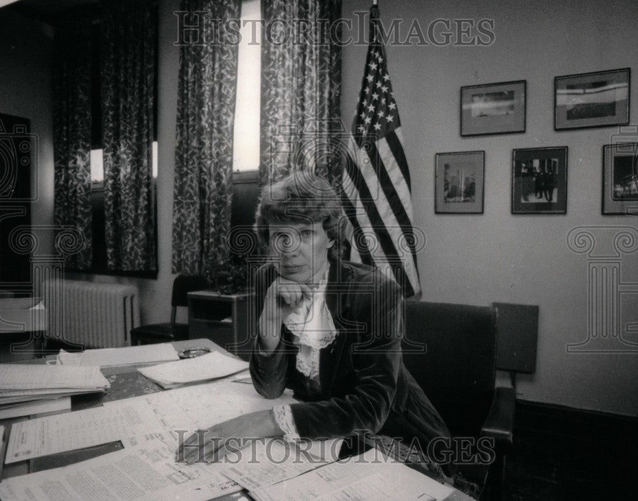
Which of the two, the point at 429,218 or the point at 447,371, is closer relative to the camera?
the point at 447,371

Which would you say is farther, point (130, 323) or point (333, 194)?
point (130, 323)

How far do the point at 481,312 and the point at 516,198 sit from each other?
143cm

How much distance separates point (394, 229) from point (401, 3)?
57.6 inches

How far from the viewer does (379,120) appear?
225 centimetres

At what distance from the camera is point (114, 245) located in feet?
11.0

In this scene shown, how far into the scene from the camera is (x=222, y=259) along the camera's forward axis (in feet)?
9.88

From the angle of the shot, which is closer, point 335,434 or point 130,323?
point 335,434

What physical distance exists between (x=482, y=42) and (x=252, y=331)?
85.5 inches

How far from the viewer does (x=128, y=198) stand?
3.31 metres

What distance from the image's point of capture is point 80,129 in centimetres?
120

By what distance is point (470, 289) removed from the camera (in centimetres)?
252

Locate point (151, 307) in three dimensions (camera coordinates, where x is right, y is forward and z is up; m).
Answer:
(-1.37, 3.56, -0.47)

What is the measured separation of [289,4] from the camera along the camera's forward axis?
2.60 metres

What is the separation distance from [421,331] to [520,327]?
1.38m

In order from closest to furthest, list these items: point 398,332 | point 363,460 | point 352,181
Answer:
point 363,460 → point 398,332 → point 352,181

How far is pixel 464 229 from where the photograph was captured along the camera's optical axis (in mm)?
2528

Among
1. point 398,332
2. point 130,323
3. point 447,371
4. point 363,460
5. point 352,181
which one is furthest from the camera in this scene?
point 130,323

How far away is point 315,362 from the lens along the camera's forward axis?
989mm

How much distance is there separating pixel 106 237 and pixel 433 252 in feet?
8.01

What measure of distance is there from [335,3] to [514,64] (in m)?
1.15

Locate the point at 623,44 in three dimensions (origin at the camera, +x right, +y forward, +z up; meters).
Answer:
(1.55, 2.15, 1.05)

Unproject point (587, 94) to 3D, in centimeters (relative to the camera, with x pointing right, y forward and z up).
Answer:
(141, 222, 82)
